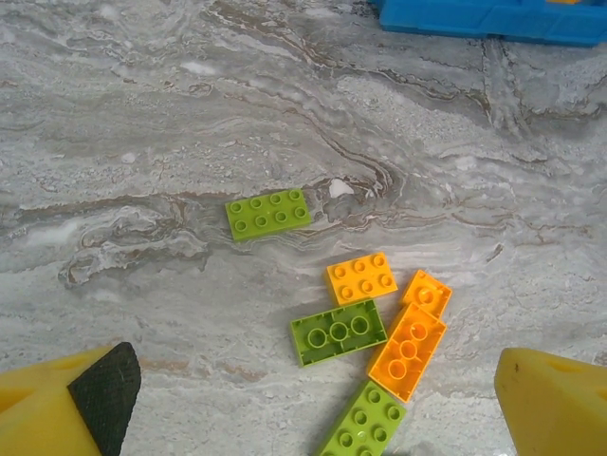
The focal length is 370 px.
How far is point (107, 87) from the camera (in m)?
0.331
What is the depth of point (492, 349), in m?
0.294
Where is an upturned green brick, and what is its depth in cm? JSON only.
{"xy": [339, 331], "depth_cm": 26.5}
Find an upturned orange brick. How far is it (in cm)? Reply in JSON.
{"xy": [408, 338], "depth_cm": 26.9}
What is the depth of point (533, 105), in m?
0.406
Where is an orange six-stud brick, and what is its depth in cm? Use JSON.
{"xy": [360, 277], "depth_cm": 27.9}
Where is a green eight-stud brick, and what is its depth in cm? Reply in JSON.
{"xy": [270, 214], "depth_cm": 29.8}
